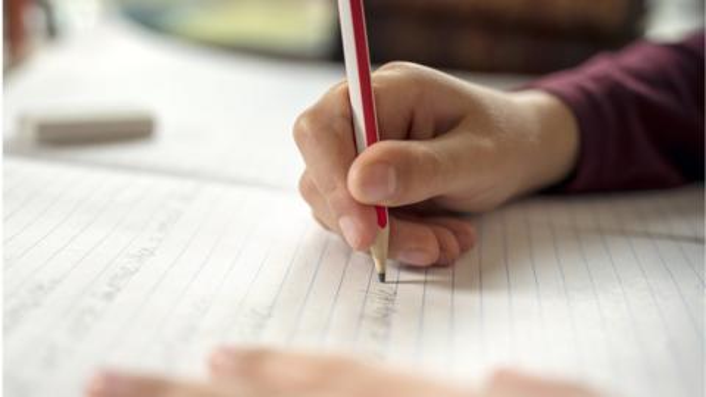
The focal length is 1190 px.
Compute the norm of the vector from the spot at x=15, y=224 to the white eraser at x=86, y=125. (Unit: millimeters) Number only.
97
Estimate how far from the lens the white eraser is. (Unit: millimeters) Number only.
418
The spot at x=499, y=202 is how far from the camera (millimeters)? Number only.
365
